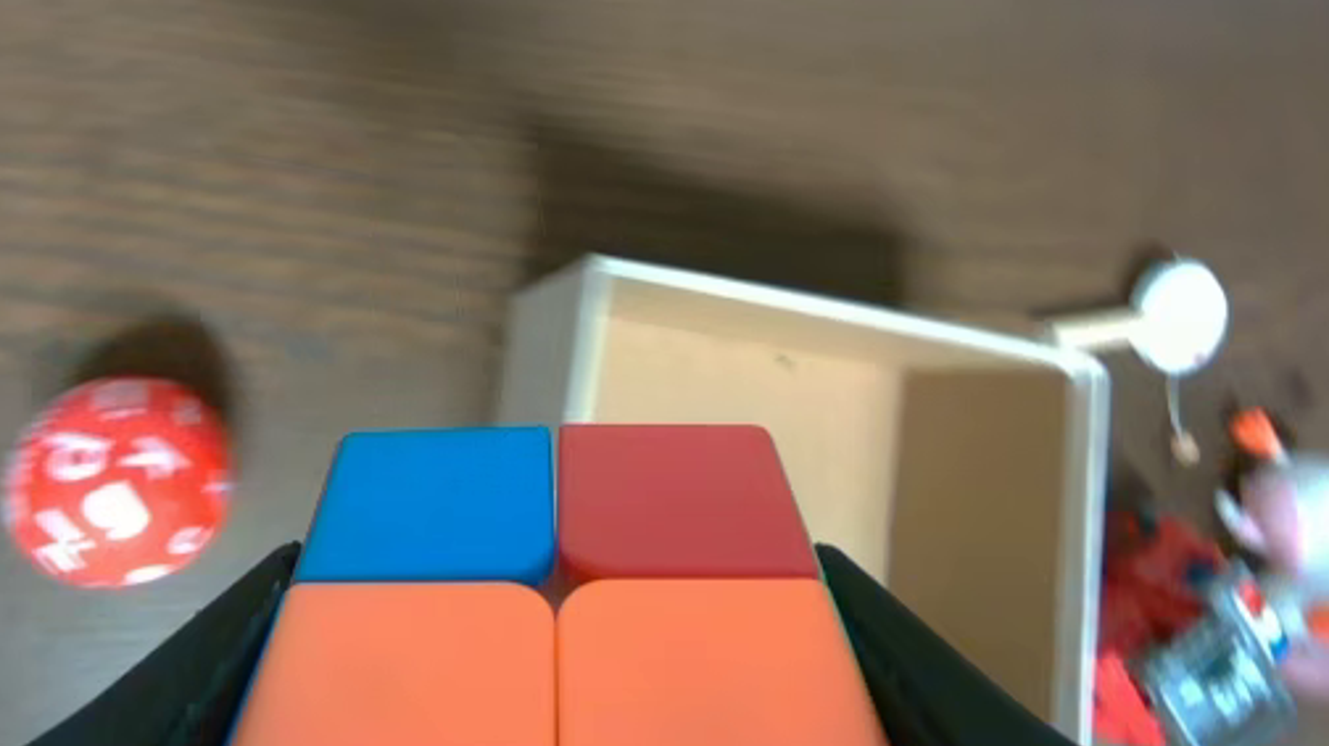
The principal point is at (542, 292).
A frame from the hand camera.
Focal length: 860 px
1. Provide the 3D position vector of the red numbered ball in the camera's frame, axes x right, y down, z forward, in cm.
[-12.2, 5.9, 24.0]
